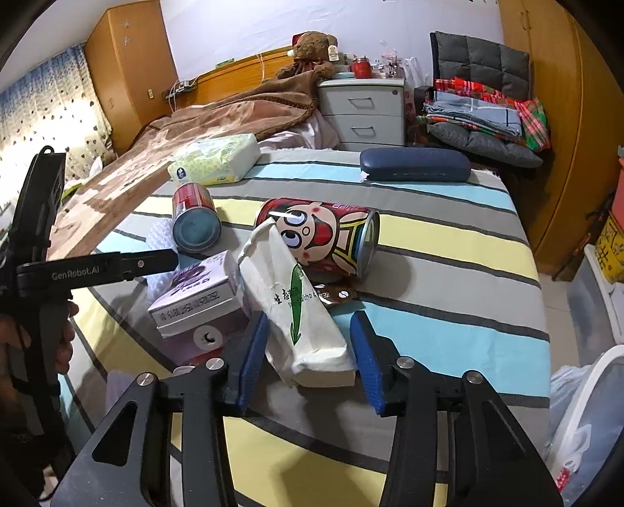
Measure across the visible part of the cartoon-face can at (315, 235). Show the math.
True size ~ 4.5 cm
Opposite edges: (311, 267), (321, 202)
Size in the image = sqrt((321 - 311)**2 + (267 - 202)**2) = 66 px
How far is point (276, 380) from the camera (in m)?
0.128
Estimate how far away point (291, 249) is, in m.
0.160
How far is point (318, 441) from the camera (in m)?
0.099
